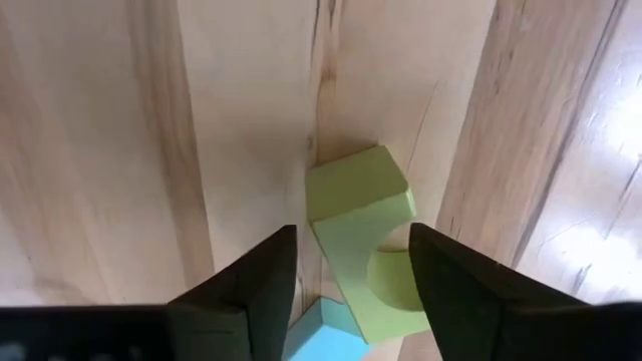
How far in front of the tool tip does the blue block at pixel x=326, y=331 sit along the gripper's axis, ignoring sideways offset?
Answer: 0.01 m
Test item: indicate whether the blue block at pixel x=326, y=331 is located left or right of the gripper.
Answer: left
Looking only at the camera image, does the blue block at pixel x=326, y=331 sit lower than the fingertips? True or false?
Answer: true
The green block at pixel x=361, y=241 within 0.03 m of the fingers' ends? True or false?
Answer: true
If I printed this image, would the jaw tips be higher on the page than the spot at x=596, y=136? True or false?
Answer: false
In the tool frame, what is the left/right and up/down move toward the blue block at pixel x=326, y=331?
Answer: 0.01 m to the left / 0.05 m down
